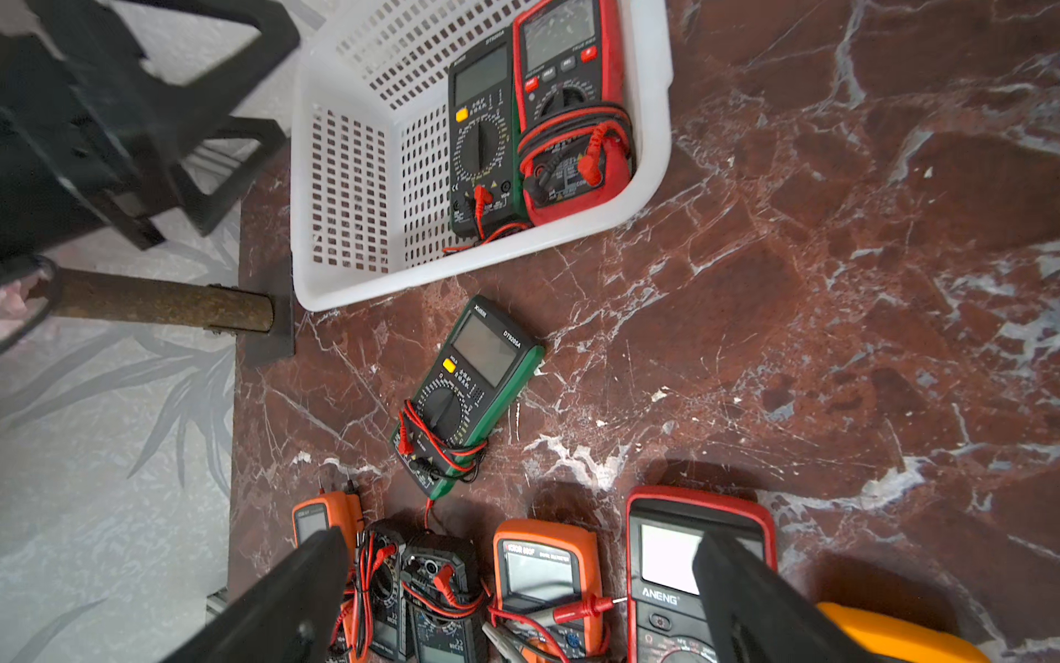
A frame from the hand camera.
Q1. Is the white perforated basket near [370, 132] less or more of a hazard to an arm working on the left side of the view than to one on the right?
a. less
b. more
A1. b

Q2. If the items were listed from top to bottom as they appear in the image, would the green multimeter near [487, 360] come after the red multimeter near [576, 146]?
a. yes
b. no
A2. a

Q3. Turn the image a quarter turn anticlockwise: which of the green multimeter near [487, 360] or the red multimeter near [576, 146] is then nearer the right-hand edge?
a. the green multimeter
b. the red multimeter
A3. a

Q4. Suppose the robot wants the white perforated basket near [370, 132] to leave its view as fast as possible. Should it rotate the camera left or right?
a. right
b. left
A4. a

